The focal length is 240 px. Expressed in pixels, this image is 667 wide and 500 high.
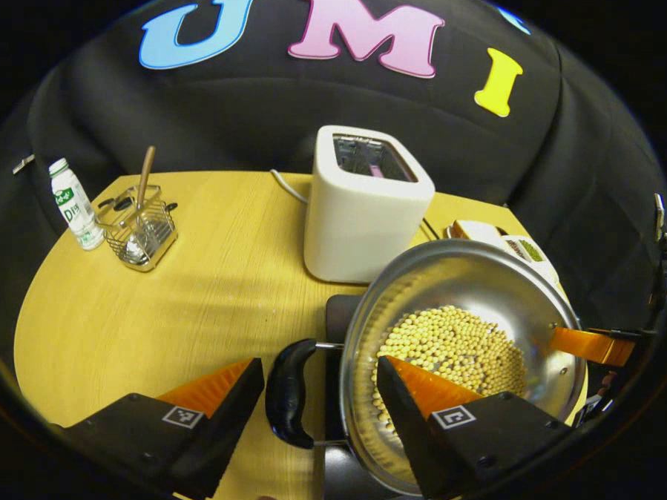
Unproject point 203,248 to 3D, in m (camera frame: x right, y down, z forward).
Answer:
(-0.196, -0.004, 0.327)

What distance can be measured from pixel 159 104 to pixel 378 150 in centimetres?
58.3

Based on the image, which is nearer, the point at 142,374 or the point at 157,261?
the point at 142,374

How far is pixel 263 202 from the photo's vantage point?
0.429 m

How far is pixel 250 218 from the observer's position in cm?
39.2

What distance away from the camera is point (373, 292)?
0.525 feet

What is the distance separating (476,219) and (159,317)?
63.2 centimetres

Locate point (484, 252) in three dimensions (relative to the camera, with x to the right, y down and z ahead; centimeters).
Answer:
(15.8, 0.2, 21.5)

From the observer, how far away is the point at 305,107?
0.488 m

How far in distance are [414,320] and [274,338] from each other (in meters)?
0.153

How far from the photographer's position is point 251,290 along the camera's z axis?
290mm

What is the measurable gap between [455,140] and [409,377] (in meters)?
0.724

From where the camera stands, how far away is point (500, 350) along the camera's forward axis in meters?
0.205

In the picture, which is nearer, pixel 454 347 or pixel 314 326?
pixel 454 347

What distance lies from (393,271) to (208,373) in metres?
0.222

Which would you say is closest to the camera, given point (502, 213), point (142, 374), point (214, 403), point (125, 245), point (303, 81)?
point (214, 403)

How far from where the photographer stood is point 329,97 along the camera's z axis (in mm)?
473

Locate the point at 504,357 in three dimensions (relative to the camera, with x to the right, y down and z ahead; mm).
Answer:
(201, 140, 197)

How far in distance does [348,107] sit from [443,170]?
0.362 m

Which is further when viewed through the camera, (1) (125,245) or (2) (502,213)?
(2) (502,213)

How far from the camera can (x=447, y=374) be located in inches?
7.30

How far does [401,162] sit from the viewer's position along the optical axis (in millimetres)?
265

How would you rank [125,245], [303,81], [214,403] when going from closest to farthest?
[214,403], [125,245], [303,81]
